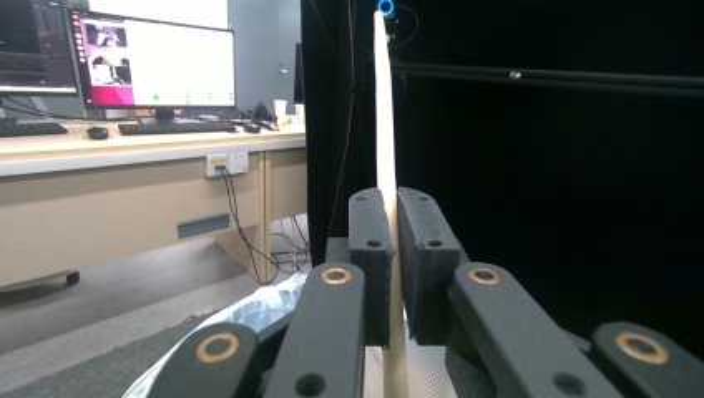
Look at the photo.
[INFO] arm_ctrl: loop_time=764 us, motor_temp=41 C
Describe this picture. A dark gripper holds a long, pale, stick-like object upright in front of a black backdrop, with a desk carrying monitors and keyboards to the left.
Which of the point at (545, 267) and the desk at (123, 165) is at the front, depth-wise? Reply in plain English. Between the point at (545, 267) and the desk at (123, 165), the one that comes first in depth is the point at (545, 267).
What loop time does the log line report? 764 us
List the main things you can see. Gripper, long pale stick-like object, desk, monitors, keyboards, mouse, cables, black curtain or backdrop
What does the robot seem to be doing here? Gripping a long, thin, pale object
